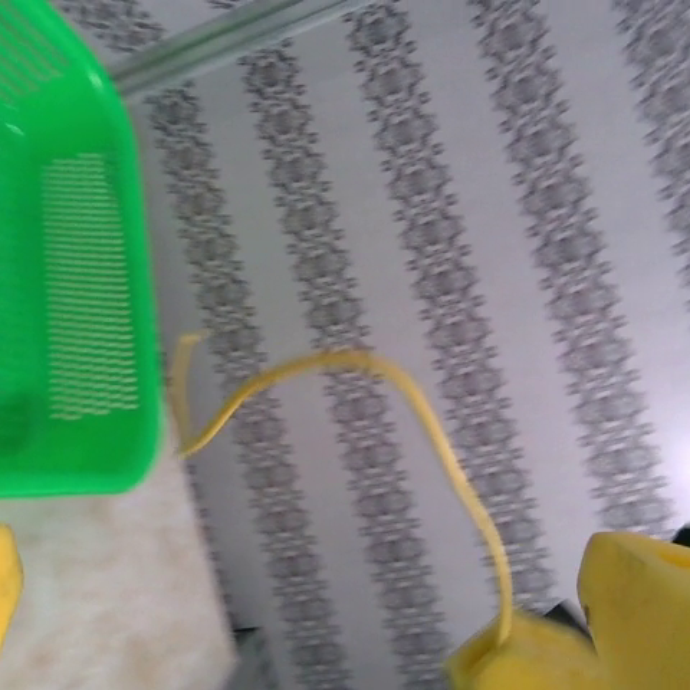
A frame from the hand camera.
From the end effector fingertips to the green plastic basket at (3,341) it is 0.412 metres.
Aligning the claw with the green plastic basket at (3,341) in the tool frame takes 0.229 metres to the left and 0.113 metres down.
